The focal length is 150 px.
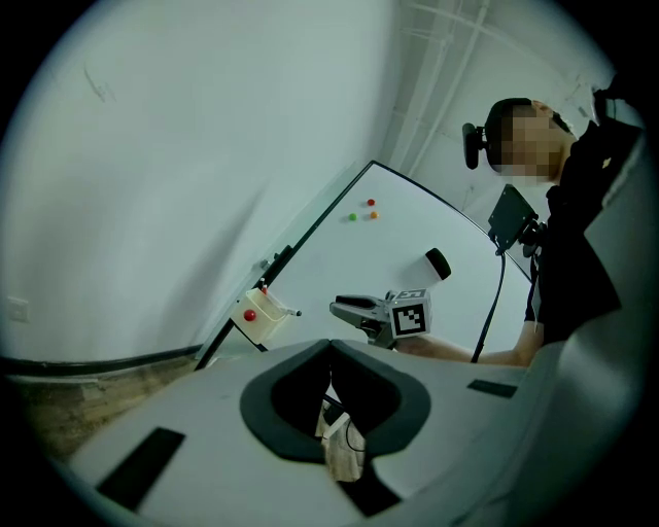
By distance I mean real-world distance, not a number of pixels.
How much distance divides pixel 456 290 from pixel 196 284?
1200 mm

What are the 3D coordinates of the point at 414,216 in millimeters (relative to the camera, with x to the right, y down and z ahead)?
(336, -179, 551)

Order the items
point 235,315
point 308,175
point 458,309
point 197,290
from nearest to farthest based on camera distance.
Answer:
1. point 235,315
2. point 458,309
3. point 197,290
4. point 308,175

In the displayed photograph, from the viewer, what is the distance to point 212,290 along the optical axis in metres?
0.837

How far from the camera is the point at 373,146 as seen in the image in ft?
5.641

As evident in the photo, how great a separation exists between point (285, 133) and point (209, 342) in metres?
1.525

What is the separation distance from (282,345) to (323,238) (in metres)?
0.370

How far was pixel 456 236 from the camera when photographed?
1.712ft

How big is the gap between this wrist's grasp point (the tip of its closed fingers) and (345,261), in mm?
400

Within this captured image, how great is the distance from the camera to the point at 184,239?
52.0 cm

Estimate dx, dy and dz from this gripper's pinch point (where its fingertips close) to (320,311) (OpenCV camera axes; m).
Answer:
(-0.031, 0.096, 0.348)

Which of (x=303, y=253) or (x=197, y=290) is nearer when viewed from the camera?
(x=303, y=253)

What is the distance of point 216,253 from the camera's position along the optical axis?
733 mm

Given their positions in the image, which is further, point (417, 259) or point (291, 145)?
point (291, 145)

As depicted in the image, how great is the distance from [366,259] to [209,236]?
2.343 feet

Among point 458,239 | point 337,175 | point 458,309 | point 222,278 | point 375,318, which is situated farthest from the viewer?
point 337,175

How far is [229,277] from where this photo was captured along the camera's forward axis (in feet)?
3.029

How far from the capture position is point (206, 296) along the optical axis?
2.647 ft

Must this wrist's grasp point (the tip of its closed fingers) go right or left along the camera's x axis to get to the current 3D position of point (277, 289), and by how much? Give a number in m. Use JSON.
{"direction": "left", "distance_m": 0.171}

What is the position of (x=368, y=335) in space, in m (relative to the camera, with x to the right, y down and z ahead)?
(0.081, 0.148, 0.294)

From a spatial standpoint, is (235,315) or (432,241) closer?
(235,315)

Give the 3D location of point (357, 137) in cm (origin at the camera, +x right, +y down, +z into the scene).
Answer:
(29.0, -123.4, 128.0)

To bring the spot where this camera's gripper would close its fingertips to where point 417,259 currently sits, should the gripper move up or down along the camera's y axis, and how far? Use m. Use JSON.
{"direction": "up", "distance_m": 0.061}

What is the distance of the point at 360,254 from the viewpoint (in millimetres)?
509

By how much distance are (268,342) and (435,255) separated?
0.608 metres

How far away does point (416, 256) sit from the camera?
19.75 inches

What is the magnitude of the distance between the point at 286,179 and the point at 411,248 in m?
0.816
